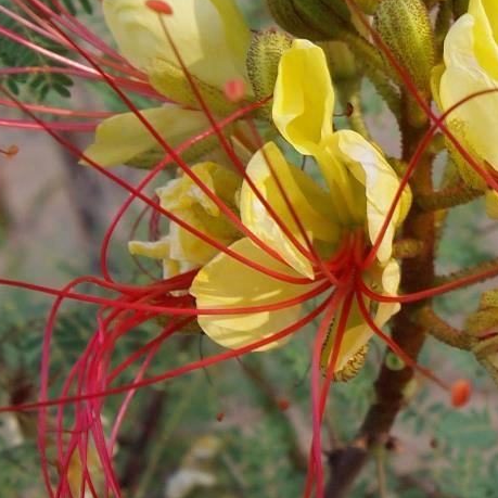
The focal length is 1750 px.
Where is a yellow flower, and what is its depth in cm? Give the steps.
Location: (308, 226)
Opposite edges: (279, 343), (321, 50)
Size in pixels = √((321 - 279)² + (343 - 50)²) = 296 px
Real size ≈ 4.0 cm
Distance from the camera = focal length × real size / size in pixels = 1750 × 4.0 / 296 = 23.6 cm
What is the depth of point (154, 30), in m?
0.25
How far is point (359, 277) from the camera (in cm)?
23.8
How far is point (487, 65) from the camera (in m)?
0.23
